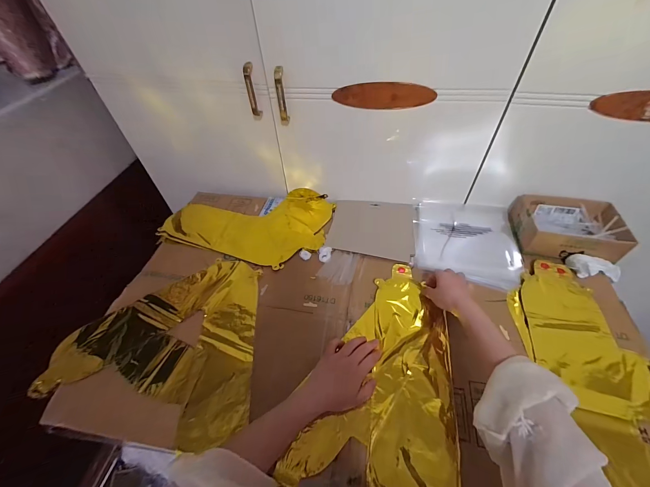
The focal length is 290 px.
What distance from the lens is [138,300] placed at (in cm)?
59.9

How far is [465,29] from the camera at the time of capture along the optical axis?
549 millimetres

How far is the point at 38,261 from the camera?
75.1 cm

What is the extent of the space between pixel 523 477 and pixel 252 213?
2.291 feet

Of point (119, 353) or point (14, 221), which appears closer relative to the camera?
point (119, 353)

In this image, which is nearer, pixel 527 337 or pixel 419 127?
pixel 527 337

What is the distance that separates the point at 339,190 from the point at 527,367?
1.779ft

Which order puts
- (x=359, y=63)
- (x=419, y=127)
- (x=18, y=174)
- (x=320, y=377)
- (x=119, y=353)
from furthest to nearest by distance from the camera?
1. (x=18, y=174)
2. (x=419, y=127)
3. (x=359, y=63)
4. (x=119, y=353)
5. (x=320, y=377)

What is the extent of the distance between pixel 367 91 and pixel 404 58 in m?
0.130

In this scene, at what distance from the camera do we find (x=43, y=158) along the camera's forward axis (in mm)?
844

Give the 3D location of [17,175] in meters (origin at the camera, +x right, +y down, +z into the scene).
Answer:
(-0.834, -0.184, 0.779)

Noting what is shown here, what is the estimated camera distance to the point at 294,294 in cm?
59.0

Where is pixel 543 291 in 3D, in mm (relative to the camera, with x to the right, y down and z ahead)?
(436, 96, 573)

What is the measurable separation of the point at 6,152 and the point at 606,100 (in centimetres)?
134.0

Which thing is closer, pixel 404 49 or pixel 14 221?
pixel 404 49

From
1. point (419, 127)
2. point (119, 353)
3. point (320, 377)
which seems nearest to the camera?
point (320, 377)

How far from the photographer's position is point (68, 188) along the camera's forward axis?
0.940m

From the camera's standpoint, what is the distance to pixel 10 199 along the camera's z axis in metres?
0.784

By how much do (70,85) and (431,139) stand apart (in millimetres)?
1074

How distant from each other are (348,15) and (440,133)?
312 millimetres

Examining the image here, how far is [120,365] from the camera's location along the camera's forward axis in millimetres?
530

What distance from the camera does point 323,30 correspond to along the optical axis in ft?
1.876

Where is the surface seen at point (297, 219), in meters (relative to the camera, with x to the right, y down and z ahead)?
(-0.071, -0.064, 0.754)
